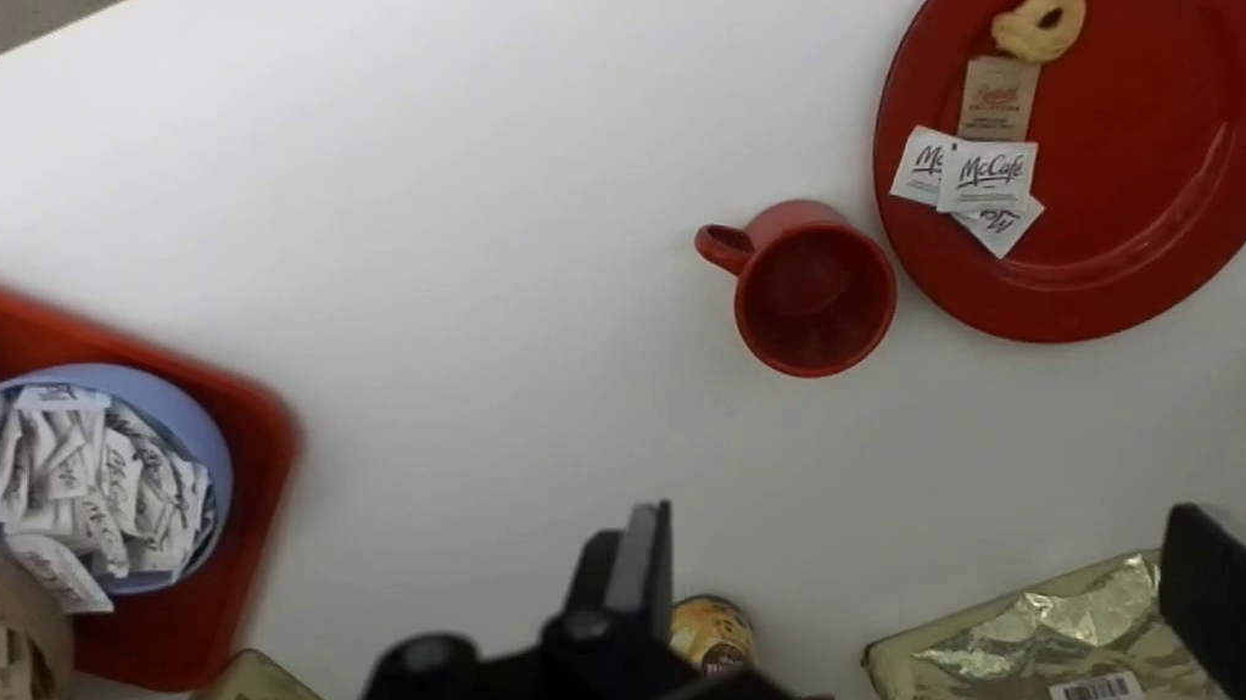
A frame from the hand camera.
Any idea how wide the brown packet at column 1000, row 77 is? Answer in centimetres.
Probably around 4.3 cm.

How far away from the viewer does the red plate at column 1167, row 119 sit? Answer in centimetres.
Roughly 53.9 cm from the viewpoint.

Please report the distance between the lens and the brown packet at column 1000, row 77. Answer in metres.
Close to 0.521 m.

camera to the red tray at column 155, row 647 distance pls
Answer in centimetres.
It's roughly 67.3 cm from the lens.

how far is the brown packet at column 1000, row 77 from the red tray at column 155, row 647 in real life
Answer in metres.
The distance is about 0.714 m.

